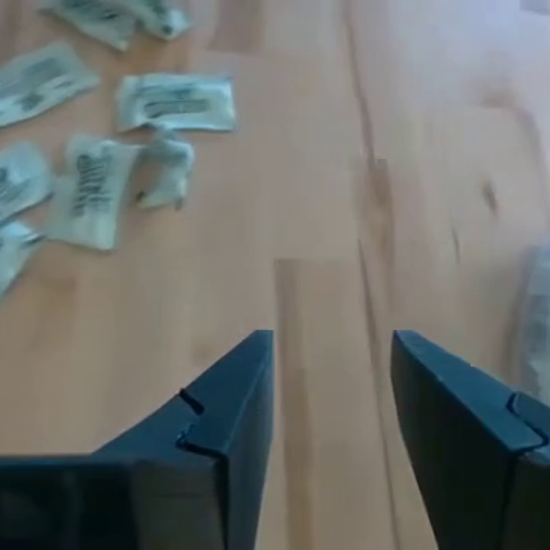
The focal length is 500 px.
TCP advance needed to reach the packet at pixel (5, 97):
15.6 cm
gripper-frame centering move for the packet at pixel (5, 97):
15.1 cm left and 5.1 cm up
